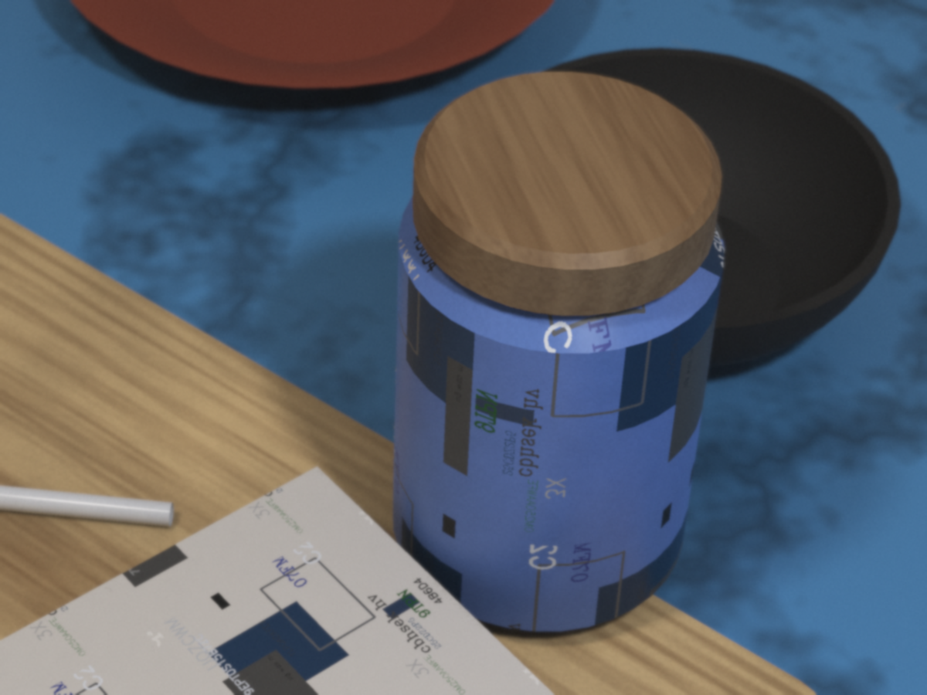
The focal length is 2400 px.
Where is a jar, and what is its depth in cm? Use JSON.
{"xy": [553, 346], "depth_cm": 43.2}
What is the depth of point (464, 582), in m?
0.482
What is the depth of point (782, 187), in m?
0.582
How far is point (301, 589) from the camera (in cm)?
47.7
